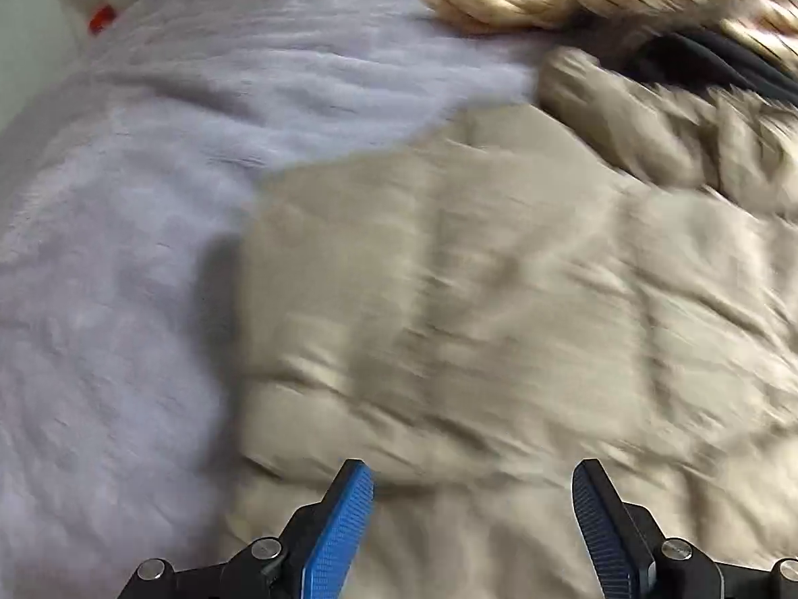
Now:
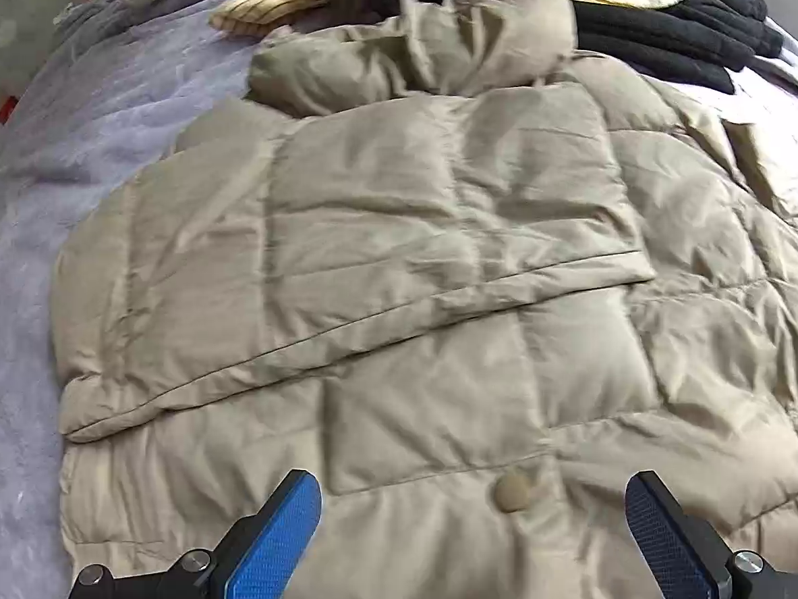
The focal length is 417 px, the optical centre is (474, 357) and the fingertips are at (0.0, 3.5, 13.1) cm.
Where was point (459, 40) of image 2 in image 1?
[752, 156]
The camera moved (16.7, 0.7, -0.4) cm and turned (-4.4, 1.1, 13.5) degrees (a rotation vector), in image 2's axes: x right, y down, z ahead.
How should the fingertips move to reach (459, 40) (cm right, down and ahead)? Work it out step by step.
Same point in image 1: (752, 156)
Lens distortion: too large to triangulate
Depth ≈ 21.8 cm
Right of the camera ≈ -1.0 cm
Down from the camera ≈ -21.0 cm
Offset = (right, down, depth) - fingertips = (-1.0, -21.0, 21.8) - (0.0, 3.5, 13.1) = (-1.0, -24.5, 8.7) cm
Is that point where the fingertips would close? no
